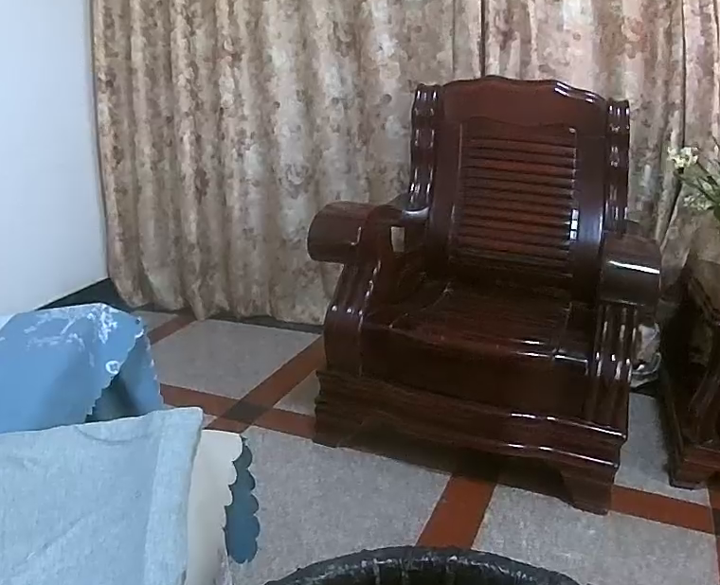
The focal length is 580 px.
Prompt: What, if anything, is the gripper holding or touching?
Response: No gripper is visible in the photo, and nothing is seen being held.

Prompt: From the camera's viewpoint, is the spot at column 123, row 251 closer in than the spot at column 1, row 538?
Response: no

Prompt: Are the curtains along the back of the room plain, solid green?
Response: No, they are beige-brown with a floral pattern.

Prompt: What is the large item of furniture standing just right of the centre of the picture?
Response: It is a dark, polished wooden armchair with a slatted back.

